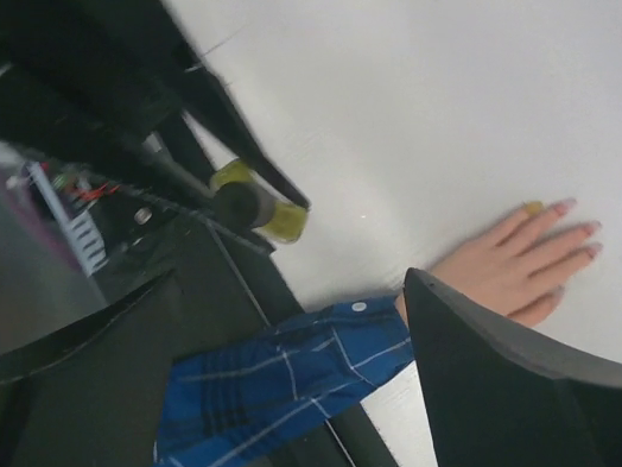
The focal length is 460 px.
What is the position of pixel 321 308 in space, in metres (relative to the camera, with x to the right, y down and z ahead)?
(0.009, 0.070, 0.439)

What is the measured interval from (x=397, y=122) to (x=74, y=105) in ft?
1.148

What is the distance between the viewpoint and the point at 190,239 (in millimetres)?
450

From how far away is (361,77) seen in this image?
44.8cm

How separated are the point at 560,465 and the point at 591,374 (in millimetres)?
14

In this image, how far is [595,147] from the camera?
42.6 cm

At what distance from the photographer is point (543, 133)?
1.412 feet

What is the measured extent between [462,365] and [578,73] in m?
0.433

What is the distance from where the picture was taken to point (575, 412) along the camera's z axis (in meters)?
0.061

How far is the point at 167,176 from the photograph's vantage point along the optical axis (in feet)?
0.541

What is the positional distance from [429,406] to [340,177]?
0.333 m

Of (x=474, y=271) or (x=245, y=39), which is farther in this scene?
(x=245, y=39)

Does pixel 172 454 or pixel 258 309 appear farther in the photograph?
pixel 258 309

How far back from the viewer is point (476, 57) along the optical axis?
0.440 m

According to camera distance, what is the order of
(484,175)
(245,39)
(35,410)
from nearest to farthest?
(35,410), (484,175), (245,39)

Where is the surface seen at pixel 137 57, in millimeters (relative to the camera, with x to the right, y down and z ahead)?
(-53, -54, 139)

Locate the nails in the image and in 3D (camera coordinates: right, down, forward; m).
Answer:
(595, 225), at (0.254, -0.008, 0.418)

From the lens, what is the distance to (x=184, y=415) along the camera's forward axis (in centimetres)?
39.2
